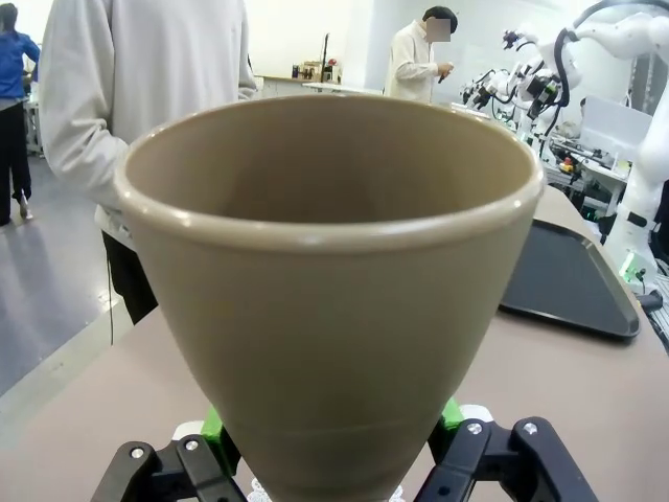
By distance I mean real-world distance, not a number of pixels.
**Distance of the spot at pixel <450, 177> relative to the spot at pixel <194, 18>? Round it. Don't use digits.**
Sixty centimetres

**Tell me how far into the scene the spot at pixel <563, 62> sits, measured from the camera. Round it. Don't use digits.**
Eighty-two centimetres

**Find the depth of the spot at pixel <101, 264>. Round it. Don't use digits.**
One hundred eighty-four centimetres

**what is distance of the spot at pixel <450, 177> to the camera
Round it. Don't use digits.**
Nine centimetres

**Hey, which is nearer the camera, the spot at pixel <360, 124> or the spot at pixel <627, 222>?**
The spot at pixel <360, 124>

